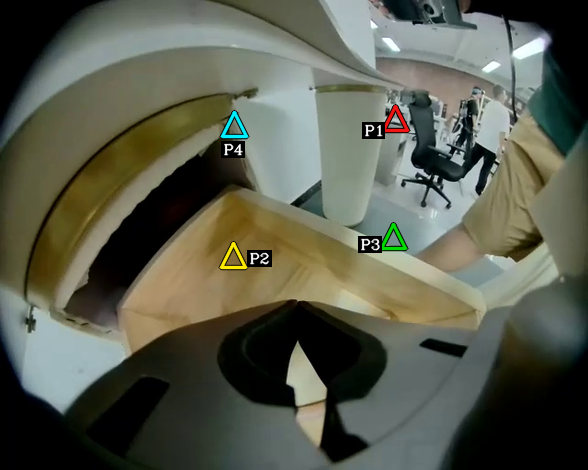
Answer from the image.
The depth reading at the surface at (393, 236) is 79.3 centimetres.
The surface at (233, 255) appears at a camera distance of 20.5 centimetres.
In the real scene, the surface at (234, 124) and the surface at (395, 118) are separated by 211.4 centimetres, point to point.
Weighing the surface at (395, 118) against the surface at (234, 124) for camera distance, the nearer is the surface at (234, 124).
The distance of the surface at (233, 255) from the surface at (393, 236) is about 93.3 centimetres.
